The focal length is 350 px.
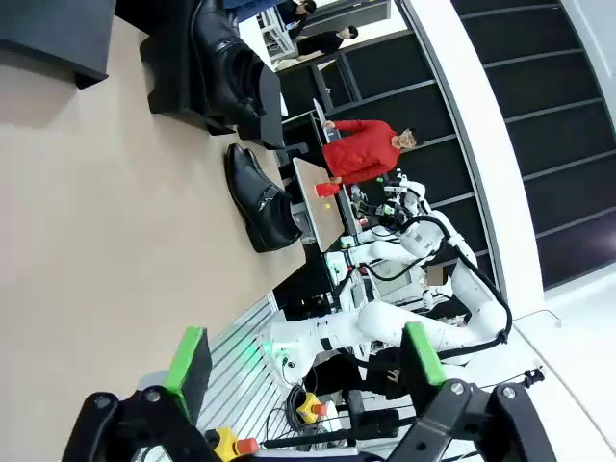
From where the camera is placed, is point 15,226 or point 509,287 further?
point 509,287

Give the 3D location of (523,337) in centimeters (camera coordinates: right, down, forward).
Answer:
(253.0, 118.5, 344.2)

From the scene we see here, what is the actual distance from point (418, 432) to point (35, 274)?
0.349m

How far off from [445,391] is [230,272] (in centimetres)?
61.0

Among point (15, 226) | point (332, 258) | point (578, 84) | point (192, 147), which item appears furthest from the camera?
point (578, 84)

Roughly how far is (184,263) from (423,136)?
4184mm

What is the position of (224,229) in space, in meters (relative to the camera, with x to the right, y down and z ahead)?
(-0.169, -0.014, 0.700)

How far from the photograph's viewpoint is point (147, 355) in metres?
0.391

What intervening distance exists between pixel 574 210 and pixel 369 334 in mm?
4351

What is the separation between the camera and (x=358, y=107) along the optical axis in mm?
4264

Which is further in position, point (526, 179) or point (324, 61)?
point (324, 61)

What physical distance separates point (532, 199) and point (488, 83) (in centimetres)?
157.8

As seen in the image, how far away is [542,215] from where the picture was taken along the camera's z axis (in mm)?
3785

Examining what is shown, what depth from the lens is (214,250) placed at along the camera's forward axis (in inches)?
24.96

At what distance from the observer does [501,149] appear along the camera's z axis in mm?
3785

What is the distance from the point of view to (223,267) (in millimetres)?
652

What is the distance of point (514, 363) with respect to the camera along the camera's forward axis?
10.064 ft

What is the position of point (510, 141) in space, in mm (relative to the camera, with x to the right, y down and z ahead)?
(2535, -1178, 3747)

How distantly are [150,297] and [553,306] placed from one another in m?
4.767

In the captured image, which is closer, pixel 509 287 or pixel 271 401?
pixel 271 401

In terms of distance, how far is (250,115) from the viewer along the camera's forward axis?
63.2 cm

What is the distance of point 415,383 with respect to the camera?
4.70 inches

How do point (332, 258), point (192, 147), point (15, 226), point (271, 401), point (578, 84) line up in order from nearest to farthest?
point (15, 226), point (192, 147), point (271, 401), point (332, 258), point (578, 84)
